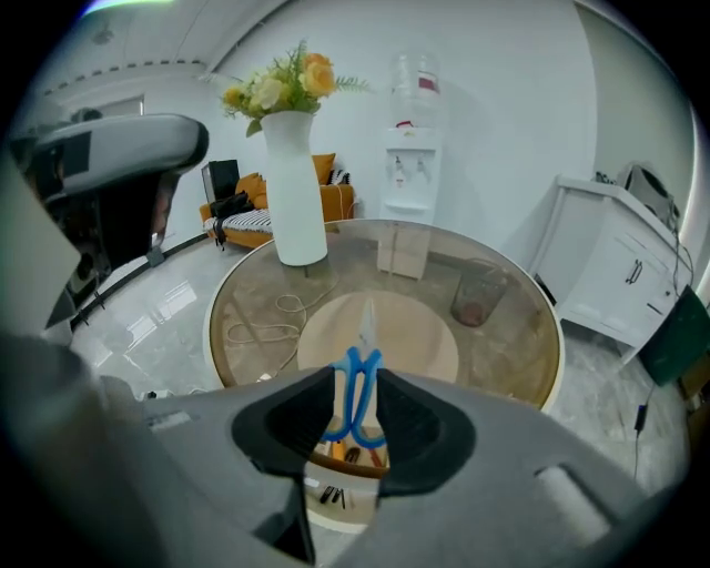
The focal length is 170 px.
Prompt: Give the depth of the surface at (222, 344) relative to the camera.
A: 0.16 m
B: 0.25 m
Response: A: 0.16 m

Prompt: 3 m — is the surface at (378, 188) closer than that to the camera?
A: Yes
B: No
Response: A: Yes

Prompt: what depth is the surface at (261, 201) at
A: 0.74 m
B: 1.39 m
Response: B: 1.39 m

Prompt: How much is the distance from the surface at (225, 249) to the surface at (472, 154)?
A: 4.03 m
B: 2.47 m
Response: B: 2.47 m

